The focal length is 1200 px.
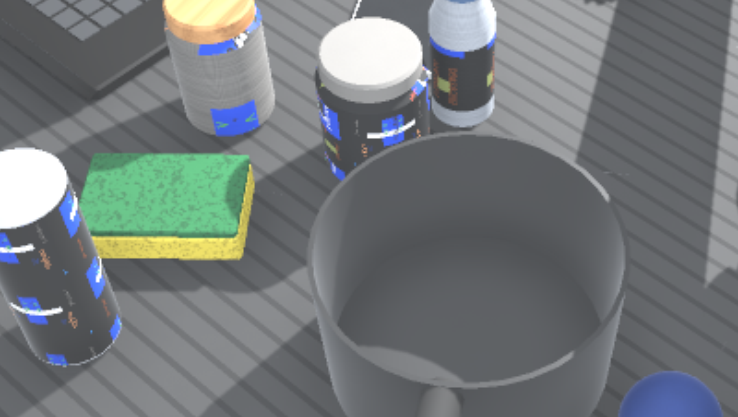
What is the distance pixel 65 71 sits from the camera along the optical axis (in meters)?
0.81

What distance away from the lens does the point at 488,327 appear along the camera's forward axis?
708 millimetres

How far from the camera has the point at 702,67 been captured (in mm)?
841

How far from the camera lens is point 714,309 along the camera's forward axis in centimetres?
70.9

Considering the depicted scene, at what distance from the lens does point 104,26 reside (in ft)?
2.90

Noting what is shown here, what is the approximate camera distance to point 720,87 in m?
0.83

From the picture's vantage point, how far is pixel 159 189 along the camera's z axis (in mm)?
761

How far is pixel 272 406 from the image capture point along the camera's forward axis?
2.262ft

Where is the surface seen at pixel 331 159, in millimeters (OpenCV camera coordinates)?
(-24, -31, 781)

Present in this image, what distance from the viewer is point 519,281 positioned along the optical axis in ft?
2.39

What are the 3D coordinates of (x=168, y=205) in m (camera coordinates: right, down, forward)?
(-0.121, -0.002, 0.752)

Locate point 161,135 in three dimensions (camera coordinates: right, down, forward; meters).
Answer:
(-0.138, -0.049, 0.830)
